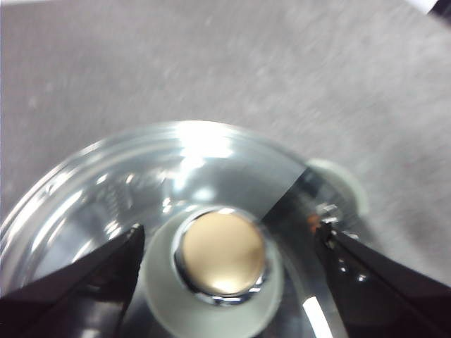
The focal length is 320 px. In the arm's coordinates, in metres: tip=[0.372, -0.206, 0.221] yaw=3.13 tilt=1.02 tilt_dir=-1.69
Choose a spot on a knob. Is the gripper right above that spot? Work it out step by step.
Knob: at (220, 263)
Spot straight below the gripper: (224, 248)
Error right in the image ≈ -0.002 m
Error up in the image ≈ -0.006 m
Image right, in the arm's axes = (cos(yaw), sin(yaw)) = (cos(3.13), sin(3.13)) = (-1.000, 0.012)
Image up, in the arm's axes = (-sin(yaw), cos(yaw)) = (-0.012, -1.000)
Move = error right × image right + error up × image up = -0.002 × (-1.000, 0.012) + (-0.006) × (-0.012, -1.000) = (0.002, 0.006) m
New position = tip + move = (0.372, -0.206) + (0.002, 0.006) = (0.374, -0.200) m
Distance to move = √(0.002² + 0.006²) = 0.006 m
Lined up (within 0.02 m)? 0.006 < 0.02, so yes
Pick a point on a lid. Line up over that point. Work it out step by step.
Lid: at (141, 183)
Spot straight below the gripper: (224, 248)
Error right in the image ≈ -0.052 m
Error up in the image ≈ 0.076 m
Image right, in the arm's axes = (cos(yaw), sin(yaw)) = (cos(3.13), sin(3.13)) = (-1.000, 0.012)
Image up, in the arm's axes = (-sin(yaw), cos(yaw)) = (-0.012, -1.000)
Move = error right × image right + error up × image up = -0.052 × (-1.000, 0.012) + 0.076 × (-0.012, -1.000) = (0.051, -0.077) m
New position = tip + move = (0.372, -0.206) + (0.051, -0.077) = (0.423, -0.283) m
Distance to move = √(0.051² + (-0.077)²) = 0.092 m
Lined up before moving (within 0.02 m)? 0.092 ≥ 0.02, so no
